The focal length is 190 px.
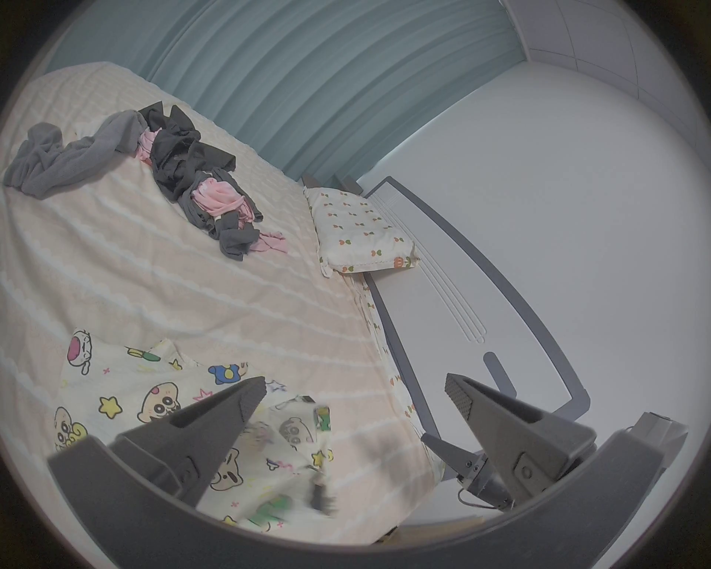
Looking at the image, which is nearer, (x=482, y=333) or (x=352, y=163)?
(x=482, y=333)

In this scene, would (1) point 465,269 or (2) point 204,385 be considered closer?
(2) point 204,385

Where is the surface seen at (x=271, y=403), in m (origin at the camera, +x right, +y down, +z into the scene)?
(-0.107, 0.154, 0.213)

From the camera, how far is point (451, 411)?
47.9 centimetres

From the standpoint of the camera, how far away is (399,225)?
0.926 meters

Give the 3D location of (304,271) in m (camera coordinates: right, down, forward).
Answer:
(-0.141, -0.036, 0.535)

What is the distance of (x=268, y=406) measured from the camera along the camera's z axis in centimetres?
21.0

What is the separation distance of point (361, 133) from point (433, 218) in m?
0.969

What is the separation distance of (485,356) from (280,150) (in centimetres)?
158.3

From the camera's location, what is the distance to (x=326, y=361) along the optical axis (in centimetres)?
39.2

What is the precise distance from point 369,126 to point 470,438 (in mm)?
1802

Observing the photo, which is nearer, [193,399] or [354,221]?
[193,399]

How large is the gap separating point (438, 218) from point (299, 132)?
3.534ft

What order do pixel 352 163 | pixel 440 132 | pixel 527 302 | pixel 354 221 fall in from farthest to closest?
pixel 352 163
pixel 440 132
pixel 354 221
pixel 527 302

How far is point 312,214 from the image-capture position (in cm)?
85.4

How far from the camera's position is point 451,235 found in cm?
71.8

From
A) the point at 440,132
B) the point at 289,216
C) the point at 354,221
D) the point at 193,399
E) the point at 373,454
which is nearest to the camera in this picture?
the point at 193,399

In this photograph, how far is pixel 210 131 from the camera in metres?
0.575

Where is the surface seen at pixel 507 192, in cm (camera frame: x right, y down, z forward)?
(63.8, -38.5, 61.9)

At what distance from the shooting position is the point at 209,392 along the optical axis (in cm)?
17.1

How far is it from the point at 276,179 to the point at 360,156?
84.3 centimetres

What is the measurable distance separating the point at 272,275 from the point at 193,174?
0.286m

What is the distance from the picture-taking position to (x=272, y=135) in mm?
1012
